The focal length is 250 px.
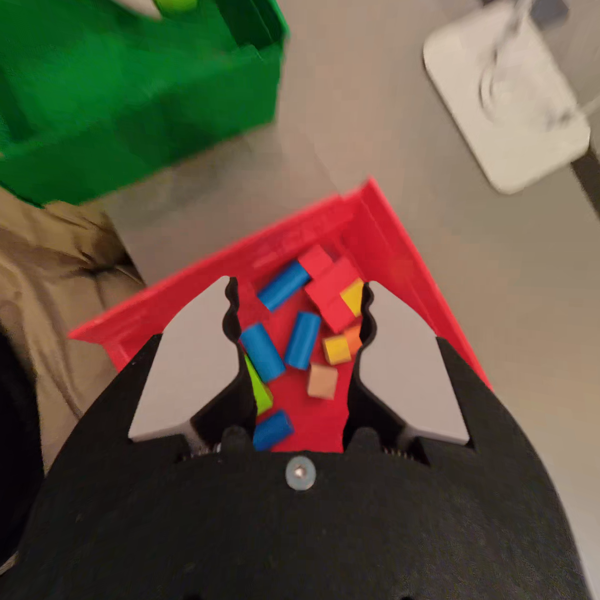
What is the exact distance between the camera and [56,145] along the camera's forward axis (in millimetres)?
208

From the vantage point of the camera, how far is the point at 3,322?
0.275 m

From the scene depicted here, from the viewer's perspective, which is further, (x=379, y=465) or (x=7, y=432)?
(x=7, y=432)

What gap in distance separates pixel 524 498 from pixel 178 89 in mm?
308

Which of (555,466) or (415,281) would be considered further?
(555,466)

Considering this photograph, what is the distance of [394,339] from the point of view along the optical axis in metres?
0.088

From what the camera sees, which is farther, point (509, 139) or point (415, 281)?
point (509, 139)

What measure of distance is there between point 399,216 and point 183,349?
324 millimetres

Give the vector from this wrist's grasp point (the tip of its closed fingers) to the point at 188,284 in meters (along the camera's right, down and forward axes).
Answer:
(-0.098, -0.004, 0.078)

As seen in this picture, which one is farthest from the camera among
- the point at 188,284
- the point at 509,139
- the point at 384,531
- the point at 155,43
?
the point at 509,139

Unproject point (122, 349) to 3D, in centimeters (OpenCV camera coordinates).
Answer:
(-17.2, 4.8, 24.3)

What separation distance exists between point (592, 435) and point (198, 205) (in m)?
0.585

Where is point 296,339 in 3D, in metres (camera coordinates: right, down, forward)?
(-0.004, 0.044, 0.279)

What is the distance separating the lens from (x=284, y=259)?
291 mm

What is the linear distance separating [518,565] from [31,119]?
0.500 metres

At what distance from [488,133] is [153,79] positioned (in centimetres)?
43.7

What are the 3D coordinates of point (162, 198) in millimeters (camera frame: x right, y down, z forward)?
(-167, -123, 306)

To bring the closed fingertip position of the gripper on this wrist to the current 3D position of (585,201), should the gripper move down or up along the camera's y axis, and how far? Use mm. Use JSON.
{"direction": "up", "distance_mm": 126}

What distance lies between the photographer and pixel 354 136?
32.9 centimetres

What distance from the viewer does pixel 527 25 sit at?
1.146 feet

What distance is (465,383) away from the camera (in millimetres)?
73

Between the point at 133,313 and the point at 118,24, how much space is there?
0.370m

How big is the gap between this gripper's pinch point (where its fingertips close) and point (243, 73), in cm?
22.1

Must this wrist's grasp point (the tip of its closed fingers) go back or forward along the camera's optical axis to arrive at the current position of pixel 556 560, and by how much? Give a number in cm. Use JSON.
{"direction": "back", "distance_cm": 10.1}

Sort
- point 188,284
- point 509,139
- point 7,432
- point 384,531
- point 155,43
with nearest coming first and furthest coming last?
1. point 384,531
2. point 188,284
3. point 7,432
4. point 155,43
5. point 509,139

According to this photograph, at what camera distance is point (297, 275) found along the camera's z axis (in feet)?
0.922

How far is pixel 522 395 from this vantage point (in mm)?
326
